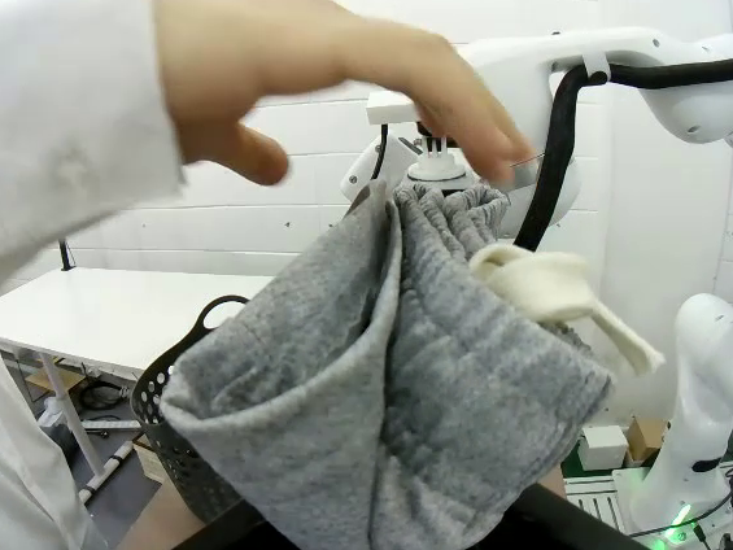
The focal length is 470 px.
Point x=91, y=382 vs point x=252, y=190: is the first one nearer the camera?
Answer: no
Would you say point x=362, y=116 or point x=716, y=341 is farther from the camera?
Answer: Point x=362, y=116.
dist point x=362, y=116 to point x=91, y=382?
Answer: Straight line: 1.89 m.
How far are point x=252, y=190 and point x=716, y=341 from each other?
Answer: Approximately 1.61 m.
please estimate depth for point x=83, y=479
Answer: About 1.70 m.
